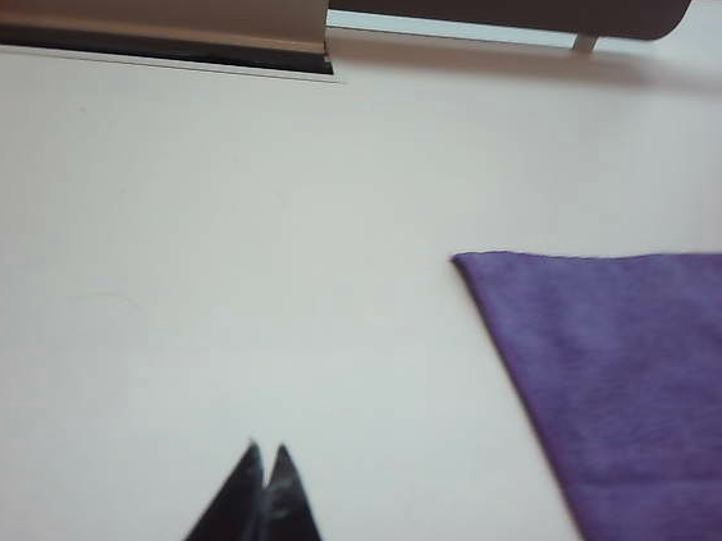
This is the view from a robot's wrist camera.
### The cloth @ (x=609, y=342) is on the left or the right of the end effector?
Right

### 300 mm forward along the gripper axis — would that still leave it short of the cloth @ (x=609, y=342)? Answer yes or no.
No

